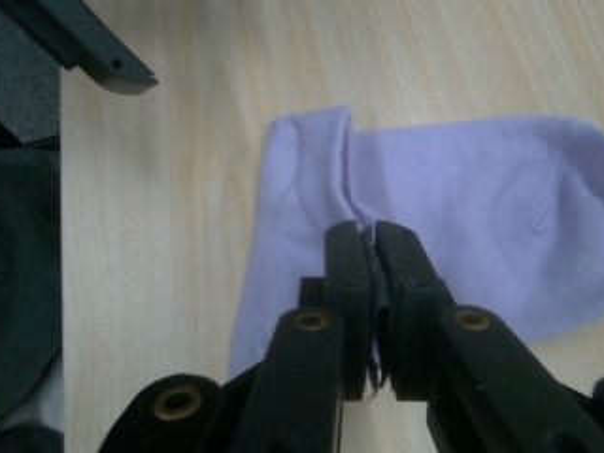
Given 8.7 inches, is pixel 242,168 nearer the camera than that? yes
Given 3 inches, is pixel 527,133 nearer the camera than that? no
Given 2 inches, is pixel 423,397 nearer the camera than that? no
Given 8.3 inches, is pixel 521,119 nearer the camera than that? yes
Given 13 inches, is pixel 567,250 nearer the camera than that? yes
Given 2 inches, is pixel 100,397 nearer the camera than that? no
